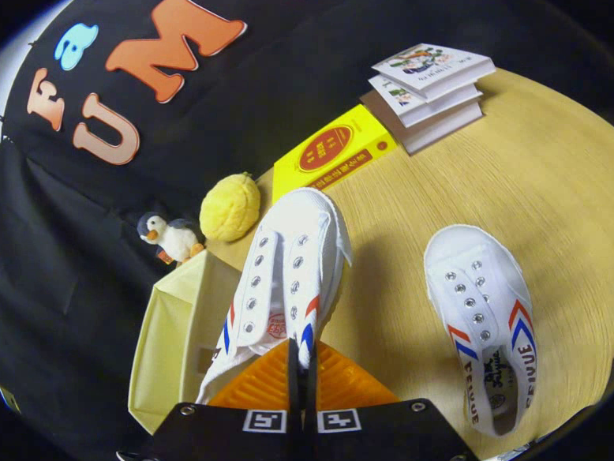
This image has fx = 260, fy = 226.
If a point cloud filter discards everything beyond a cutoff distance, which of the shoe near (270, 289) or the yellow book could survive while the other is cut?
The shoe.
Which of the round yellow plush or the shoe could the wrist camera touch with a shorter straight move?
The shoe.
Treated as a south-up map, would the round yellow plush lie to the north of the shoe?
No.
If I drag the yellow book straight toward the round yellow plush, which way does it move in the image, left or right?
Left.
If you slide a card upward over the picture from the bottom, which of the round yellow plush or the shoe disappears sooner?
The shoe.
Would moving the round yellow plush a bit to the right, as the camera sees it, bring it sideways closer to the yellow book?
Yes.
